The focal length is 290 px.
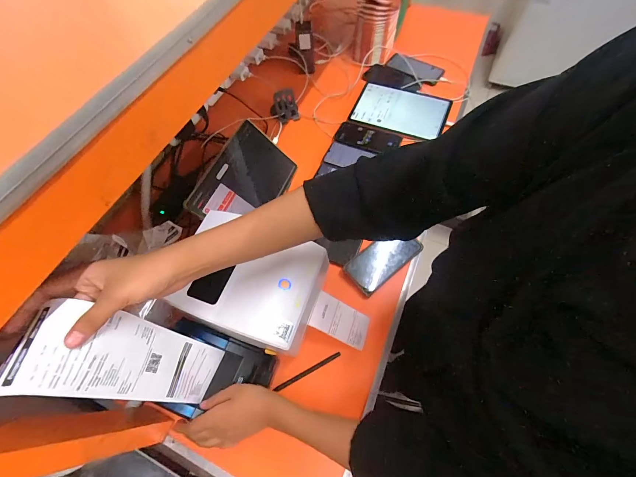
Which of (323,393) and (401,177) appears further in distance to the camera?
(323,393)

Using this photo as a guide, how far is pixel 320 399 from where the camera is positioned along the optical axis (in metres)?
0.495

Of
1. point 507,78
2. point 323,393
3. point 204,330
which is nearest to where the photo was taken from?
point 204,330

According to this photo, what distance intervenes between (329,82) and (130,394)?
1.071 metres

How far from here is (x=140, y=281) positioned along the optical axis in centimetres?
26.7

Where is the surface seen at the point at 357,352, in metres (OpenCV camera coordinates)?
(0.074, 0.212, 0.532)

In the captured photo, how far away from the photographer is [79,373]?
0.251 meters

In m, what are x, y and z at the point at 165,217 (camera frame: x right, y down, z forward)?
(-0.372, -0.051, 0.697)

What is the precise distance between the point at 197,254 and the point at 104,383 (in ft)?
0.489

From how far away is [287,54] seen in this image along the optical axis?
38.84 inches

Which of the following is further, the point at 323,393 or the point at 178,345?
the point at 323,393

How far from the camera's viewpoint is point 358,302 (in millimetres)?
581

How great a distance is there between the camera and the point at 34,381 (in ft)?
0.729

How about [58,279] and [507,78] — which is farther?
[507,78]

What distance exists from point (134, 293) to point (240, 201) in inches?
15.74

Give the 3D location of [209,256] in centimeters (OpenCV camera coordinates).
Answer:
(-11.3, 1.9, 29.8)

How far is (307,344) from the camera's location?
1.750 ft

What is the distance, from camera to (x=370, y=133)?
2.575ft

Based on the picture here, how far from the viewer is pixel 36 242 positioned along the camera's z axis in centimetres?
24.0

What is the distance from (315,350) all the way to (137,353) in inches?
11.89

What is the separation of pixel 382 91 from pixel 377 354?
2.391ft

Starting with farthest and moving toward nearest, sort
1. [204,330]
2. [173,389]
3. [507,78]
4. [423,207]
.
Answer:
[507,78]
[204,330]
[173,389]
[423,207]

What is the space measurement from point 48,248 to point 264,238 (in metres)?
0.185
